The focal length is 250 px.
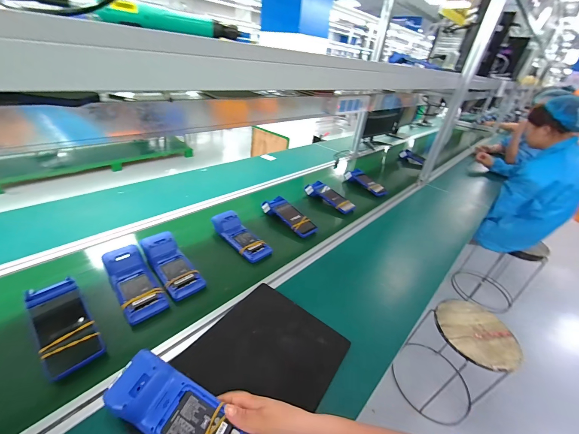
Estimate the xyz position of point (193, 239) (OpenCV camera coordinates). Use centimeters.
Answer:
(-31.0, 7.3, 79.7)

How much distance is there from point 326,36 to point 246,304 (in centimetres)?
262.1

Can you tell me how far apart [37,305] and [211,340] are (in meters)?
0.35

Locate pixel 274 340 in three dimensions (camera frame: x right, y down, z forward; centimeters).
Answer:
(-3.2, 26.0, 52.0)

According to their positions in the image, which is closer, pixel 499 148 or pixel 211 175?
pixel 211 175

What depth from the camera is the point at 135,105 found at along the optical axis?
420mm

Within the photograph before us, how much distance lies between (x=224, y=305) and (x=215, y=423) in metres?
0.23

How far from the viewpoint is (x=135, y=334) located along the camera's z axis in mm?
512

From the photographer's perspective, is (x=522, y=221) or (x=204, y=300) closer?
(x=204, y=300)

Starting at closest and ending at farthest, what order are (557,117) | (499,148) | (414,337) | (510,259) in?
(557,117) → (414,337) → (510,259) → (499,148)

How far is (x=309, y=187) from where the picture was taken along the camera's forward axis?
1056mm

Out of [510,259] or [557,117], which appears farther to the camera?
[510,259]

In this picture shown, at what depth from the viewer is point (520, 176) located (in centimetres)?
127.4

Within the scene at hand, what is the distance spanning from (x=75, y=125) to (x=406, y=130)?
238.6 cm

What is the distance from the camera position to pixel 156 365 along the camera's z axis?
39.3 cm

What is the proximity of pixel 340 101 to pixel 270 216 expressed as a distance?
466mm

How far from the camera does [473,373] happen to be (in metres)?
1.13

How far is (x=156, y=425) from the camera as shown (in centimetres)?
35.7

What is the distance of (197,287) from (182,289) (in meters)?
0.03

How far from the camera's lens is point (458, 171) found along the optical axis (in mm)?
1608

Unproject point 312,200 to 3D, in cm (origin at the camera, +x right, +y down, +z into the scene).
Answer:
(10.0, -7.0, 107.6)

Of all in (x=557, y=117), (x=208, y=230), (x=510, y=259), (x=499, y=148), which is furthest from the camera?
(x=499, y=148)

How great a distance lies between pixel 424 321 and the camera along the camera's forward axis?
137.9cm
